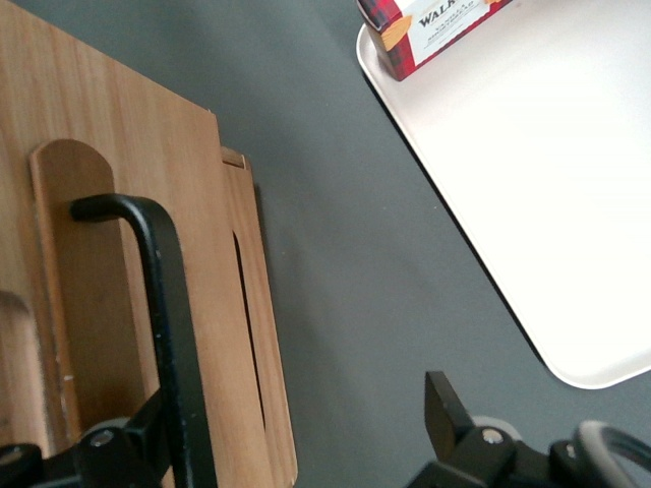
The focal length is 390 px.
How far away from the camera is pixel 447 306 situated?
0.36 meters

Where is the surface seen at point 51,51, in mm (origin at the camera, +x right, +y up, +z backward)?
(-108, 75, -150)

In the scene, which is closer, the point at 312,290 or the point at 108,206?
the point at 108,206

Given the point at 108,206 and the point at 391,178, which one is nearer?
the point at 108,206

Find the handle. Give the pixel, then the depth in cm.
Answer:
(164, 305), 11.6 cm

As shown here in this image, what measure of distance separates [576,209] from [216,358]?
307 millimetres

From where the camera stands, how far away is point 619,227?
319mm

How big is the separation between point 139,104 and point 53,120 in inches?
2.03

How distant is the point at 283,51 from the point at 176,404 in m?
0.37

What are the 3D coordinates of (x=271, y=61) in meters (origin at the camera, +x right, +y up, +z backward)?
(-0.061, 0.188, -0.400)

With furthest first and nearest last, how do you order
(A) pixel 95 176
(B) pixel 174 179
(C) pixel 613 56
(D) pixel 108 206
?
(C) pixel 613 56
(B) pixel 174 179
(A) pixel 95 176
(D) pixel 108 206

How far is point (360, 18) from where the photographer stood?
0.37m

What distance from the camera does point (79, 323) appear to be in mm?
132

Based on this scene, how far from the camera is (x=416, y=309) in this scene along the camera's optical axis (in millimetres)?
371

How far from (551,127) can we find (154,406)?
0.35m

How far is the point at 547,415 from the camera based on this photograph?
1.125ft

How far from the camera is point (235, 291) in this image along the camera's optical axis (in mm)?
242

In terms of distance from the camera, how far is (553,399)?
34.1 centimetres
